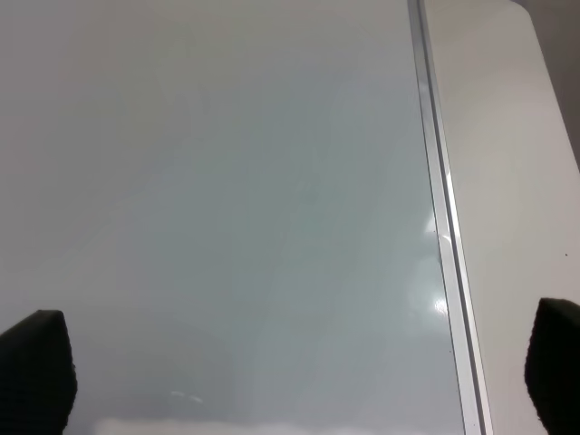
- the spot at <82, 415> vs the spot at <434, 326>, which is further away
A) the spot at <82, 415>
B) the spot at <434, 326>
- B)
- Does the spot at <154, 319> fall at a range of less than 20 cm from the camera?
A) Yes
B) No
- B)
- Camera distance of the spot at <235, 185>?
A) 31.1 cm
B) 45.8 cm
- B)
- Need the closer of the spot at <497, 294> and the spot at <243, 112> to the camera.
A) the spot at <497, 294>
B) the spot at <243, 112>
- A)
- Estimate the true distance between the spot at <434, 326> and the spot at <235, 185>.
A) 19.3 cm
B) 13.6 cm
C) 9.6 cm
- A)
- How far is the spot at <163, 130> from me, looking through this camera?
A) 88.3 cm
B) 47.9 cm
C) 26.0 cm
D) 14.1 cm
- B)
